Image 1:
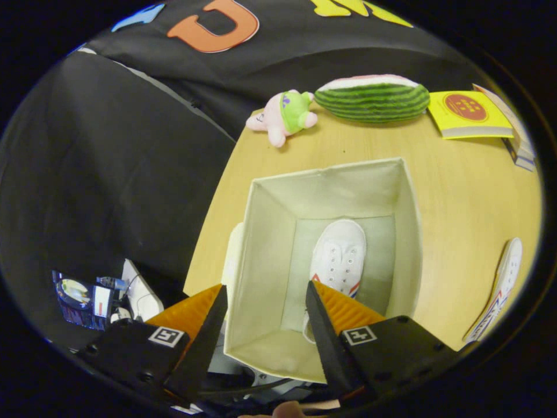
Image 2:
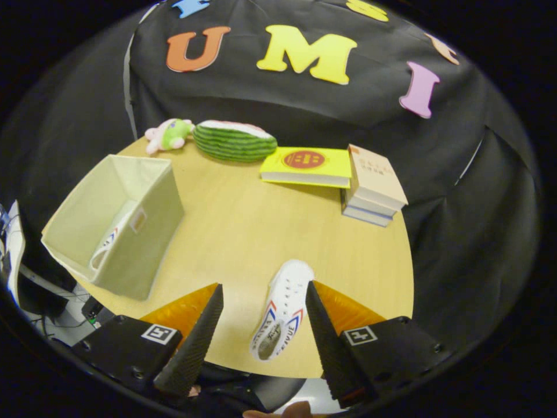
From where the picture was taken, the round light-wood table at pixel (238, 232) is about 42.3cm away.
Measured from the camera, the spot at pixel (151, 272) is 28.5cm away.
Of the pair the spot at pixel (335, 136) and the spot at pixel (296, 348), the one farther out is the spot at pixel (335, 136).
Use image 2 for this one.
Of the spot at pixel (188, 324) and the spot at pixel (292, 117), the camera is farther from the spot at pixel (292, 117).
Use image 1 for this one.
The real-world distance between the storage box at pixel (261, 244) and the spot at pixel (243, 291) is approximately 7.9cm.
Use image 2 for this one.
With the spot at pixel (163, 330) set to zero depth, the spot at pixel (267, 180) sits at 51.4cm.
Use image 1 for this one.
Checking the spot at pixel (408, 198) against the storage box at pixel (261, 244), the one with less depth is the spot at pixel (408, 198).
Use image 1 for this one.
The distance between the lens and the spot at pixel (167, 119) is 67.1cm.
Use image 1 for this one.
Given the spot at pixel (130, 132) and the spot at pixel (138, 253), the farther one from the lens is the spot at pixel (138, 253).
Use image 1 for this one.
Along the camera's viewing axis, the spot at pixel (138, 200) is 72.0cm out.
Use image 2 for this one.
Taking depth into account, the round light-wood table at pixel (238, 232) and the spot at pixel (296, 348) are 32.0cm apart.
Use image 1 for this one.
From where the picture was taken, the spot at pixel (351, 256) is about 27.0cm away.
